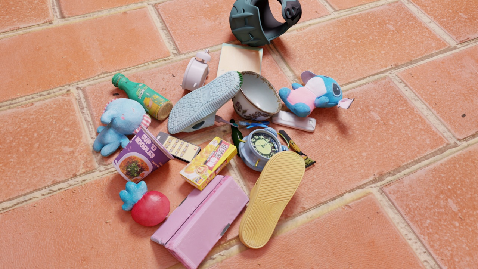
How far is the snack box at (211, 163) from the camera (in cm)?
91.7
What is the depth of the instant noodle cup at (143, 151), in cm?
89.1
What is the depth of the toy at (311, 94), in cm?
104.9
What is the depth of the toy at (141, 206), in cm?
85.0
